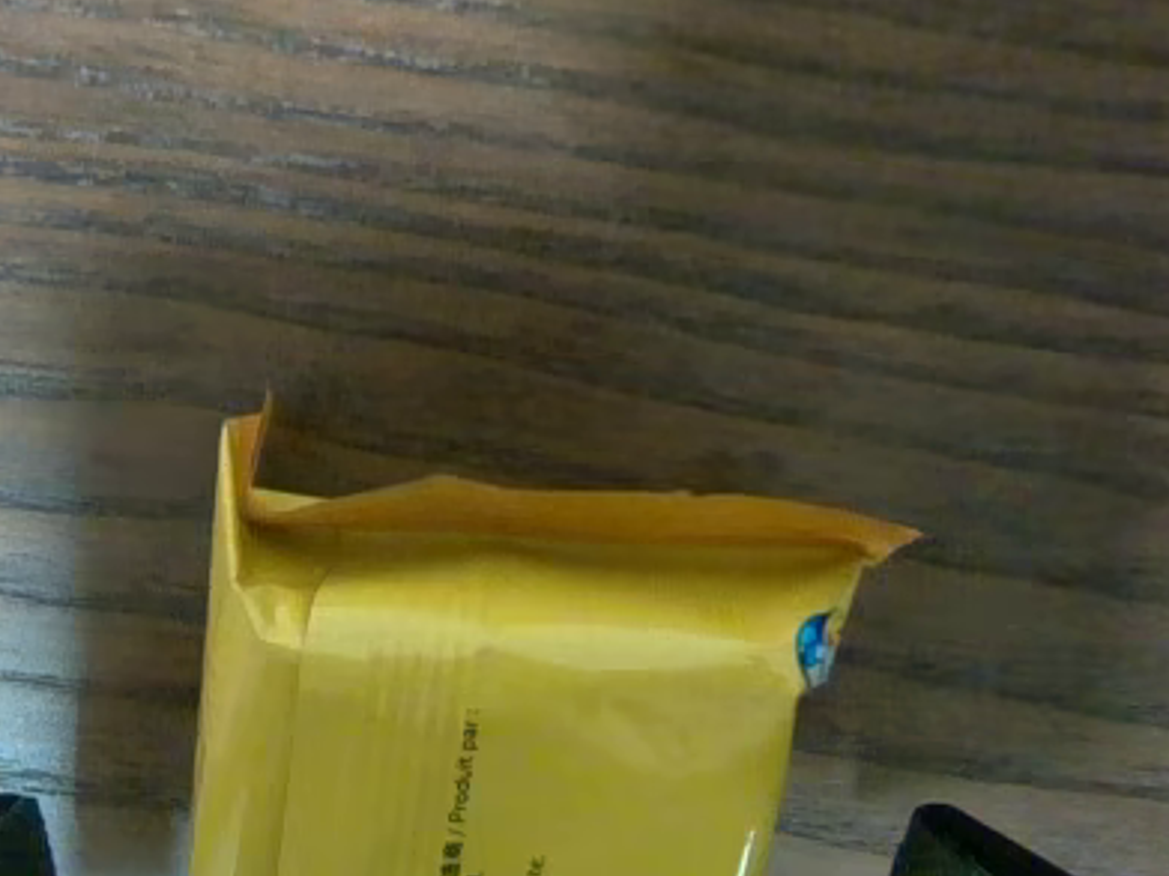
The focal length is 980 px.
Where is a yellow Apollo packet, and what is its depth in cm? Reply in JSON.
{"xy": [512, 662], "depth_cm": 7.9}
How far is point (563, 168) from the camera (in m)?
0.097
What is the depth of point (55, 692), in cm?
10.4
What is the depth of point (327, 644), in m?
0.079
